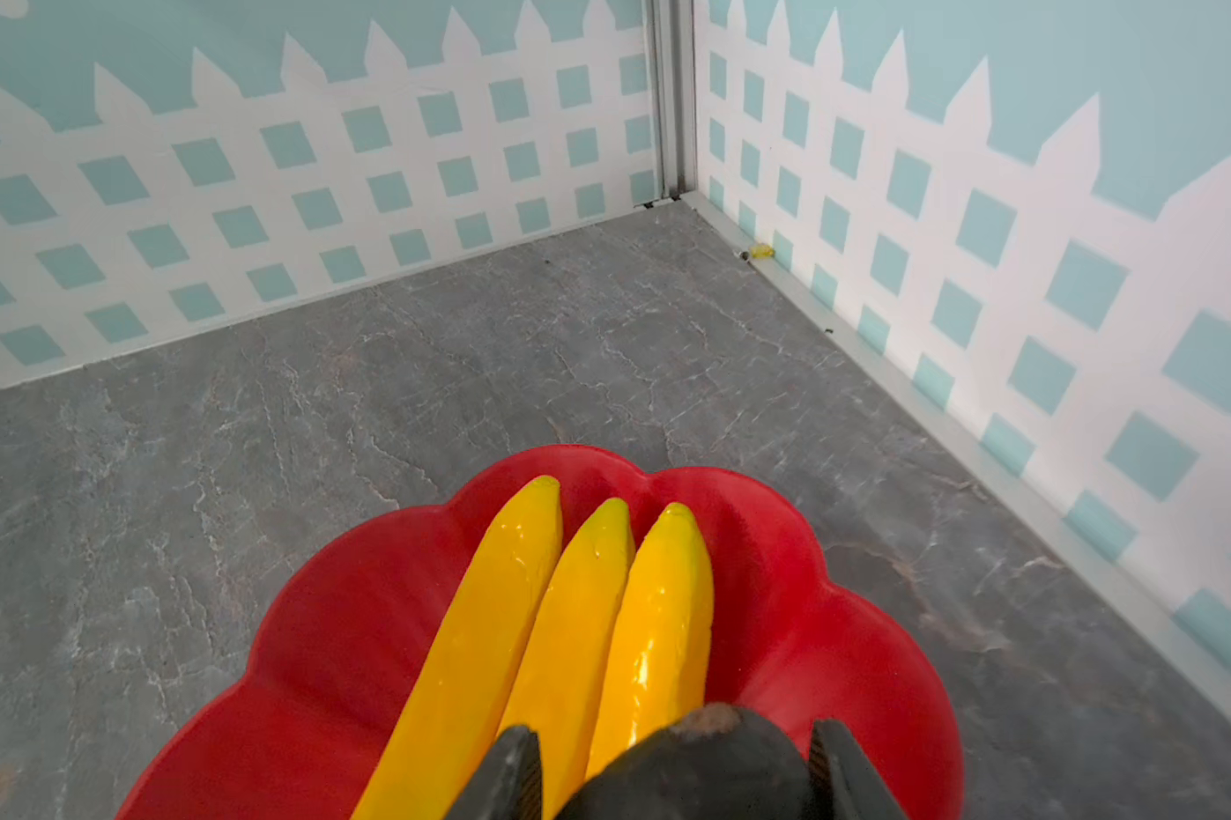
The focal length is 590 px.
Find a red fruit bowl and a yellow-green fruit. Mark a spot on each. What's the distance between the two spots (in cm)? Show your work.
Red fruit bowl: at (240, 804), depth ~ 19.5 cm
Yellow-green fruit: at (557, 687), depth ~ 20.4 cm
Gap across the image ~ 10.8 cm
Depth gap = 20.4 - 19.5 = 0.9 cm
Total distance = sqrt(gap across the image**2 + depth gap**2) = sqrt(10.8**2 + 0.9**2) = 10.8 cm
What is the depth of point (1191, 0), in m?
0.21
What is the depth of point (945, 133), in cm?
31.7
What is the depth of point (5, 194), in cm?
42.2
